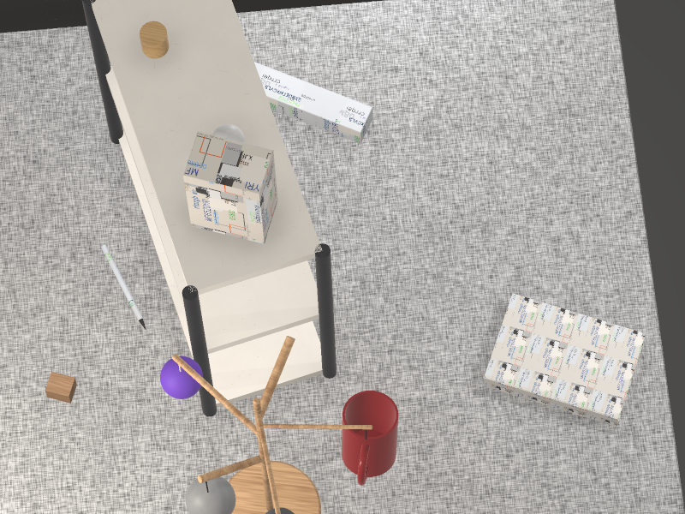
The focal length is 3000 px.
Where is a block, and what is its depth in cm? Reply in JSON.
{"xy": [61, 387], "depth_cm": 420.1}
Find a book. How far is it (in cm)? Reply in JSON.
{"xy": [564, 360], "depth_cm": 420.1}
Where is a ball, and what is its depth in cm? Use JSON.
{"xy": [211, 499], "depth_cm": 394.7}
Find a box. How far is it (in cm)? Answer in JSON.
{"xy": [230, 187], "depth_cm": 369.4}
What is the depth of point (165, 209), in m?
3.855
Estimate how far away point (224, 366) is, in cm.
422.3
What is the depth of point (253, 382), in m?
4.213
